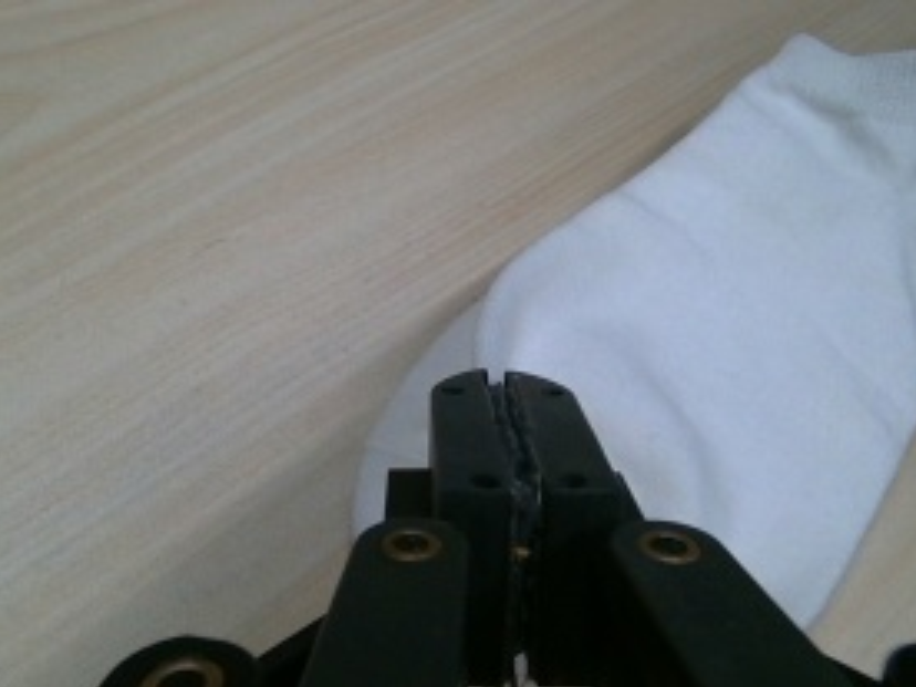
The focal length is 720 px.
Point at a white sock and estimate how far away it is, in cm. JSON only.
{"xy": [748, 303], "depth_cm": 14.8}
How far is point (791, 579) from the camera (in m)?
0.12
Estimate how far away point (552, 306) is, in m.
0.13
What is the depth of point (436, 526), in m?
0.07
